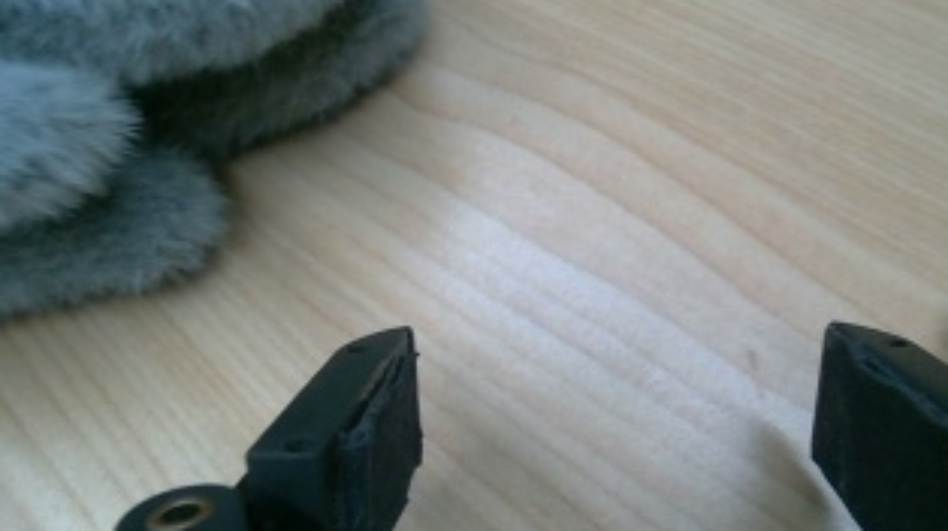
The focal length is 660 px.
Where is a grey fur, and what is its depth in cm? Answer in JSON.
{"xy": [25, 125], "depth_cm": 10.6}
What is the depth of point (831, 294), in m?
0.129
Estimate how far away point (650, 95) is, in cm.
15.6
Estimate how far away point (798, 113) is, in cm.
15.3
